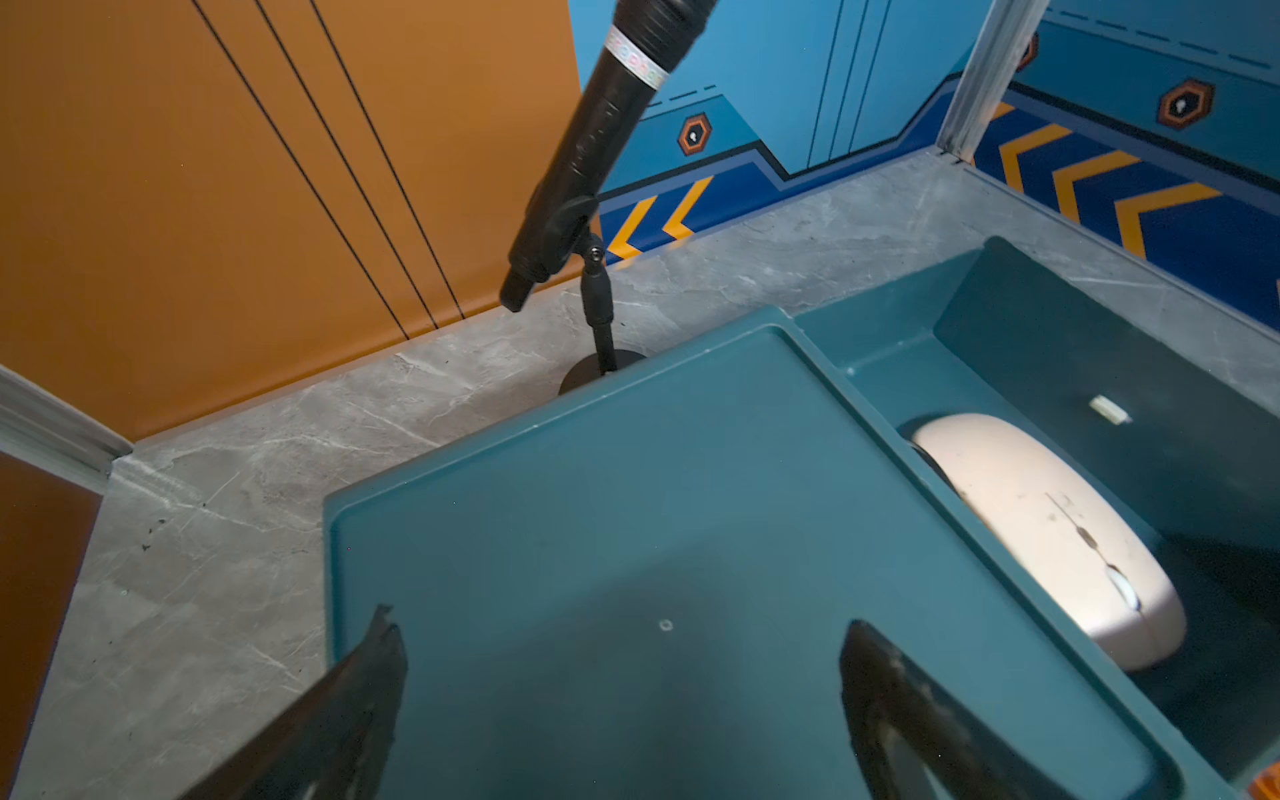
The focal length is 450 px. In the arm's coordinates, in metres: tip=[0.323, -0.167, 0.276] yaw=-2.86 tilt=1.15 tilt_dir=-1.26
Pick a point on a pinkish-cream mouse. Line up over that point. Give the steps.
Pinkish-cream mouse: at (1047, 525)
Going straight down, the gripper lands at: (638, 679)
Offset right in the picture ≈ 0.165 m
Offset up in the picture ≈ 0.053 m
Picture right, in the arm's axes = (cos(yaw), sin(yaw)) = (cos(-2.86), sin(-2.86)) = (-0.961, -0.278)
Picture up, in the arm's axes = (-sin(yaw), cos(yaw)) = (0.278, -0.961)
Move = offset right · picture right + offset up · picture up = 0.165 · (-0.961, -0.278) + 0.053 · (0.278, -0.961) = (-0.144, -0.097) m
Target = tip + move = (0.323, -0.167) + (-0.144, -0.097) = (0.179, -0.264) m
Distance to move = √((-0.144)² + (-0.097)²) = 0.174 m
Lined up to begin with (within 0.02 m)? 0.174 ≥ 0.02, so no
